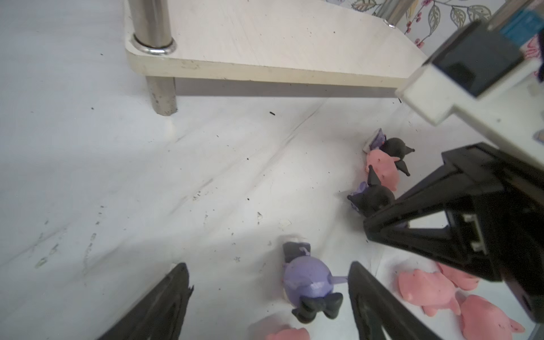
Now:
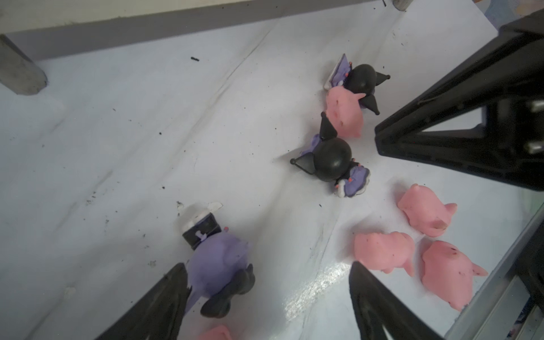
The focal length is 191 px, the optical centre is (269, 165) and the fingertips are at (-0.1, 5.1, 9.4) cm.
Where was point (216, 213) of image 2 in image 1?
[287, 228]
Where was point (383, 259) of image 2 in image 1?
[430, 293]
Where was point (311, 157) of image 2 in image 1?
[361, 197]
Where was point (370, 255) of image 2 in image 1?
[418, 288]
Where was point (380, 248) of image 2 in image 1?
[427, 282]
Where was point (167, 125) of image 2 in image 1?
[252, 154]
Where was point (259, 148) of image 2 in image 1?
[317, 184]
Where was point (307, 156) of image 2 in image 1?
[358, 196]
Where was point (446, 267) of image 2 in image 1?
[486, 318]
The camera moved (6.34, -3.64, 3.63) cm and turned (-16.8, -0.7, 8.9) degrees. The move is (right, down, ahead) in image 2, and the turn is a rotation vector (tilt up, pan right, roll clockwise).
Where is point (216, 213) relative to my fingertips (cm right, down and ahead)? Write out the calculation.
Match in image 1: (287, 228)
Lens distortion: small
Without the rotation = (287, 228) rotated by (16.8, 0.7, -8.9) degrees = (293, 167)
Parallax in x = 293 − 216 = 77 px
Pixels from centre = 293 − 269 = 24 px
Depth = (focal length × move right − pixels from centre × move ahead) / parallax = (191 × 6.34 − 24 × 3.63) / 77 = (1210.94 − 87.12) / 77 = 1123.82 / 77 = 14.6 cm
Right of the camera ≈ -4.0 cm
Down from the camera ≈ 3.4 cm
From the fingertips = (right, down, depth) − fingertips = (-4.0, 3.4, 14.6) − (-0.1, 5.1, 9.4) = (-3.9, -1.7, 5.2) cm
Would the fingertips close on that exact spot? no
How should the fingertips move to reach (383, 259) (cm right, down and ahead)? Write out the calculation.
Match in image 1: (430, 293)
Lens distortion: small
Without the rotation = (430, 293) rotated by (16.8, 0.7, -8.9) degrees = (427, 202)
Parallax in y = 202 − 259 = -57 px
Pixels from centre = 202 − 165 = 37 px
Depth = (focal length × move down − pixels from centre × move ahead) / parallax = (191 × (-3.64) − 37 × 3.63) / (-57) = (-695.24 − 134.31) / (-57) = -829.55 / (-57) = 14.6 cm
Right of the camera ≈ 8.8 cm
Down from the camera ≈ 6.7 cm
From the fingertips = (right, down, depth) − fingertips = (8.8, 6.7, 14.6) − (-0.1, 5.1, 9.4) = (8.9, 1.6, 5.2) cm
Would the fingertips close on that exact spot? no
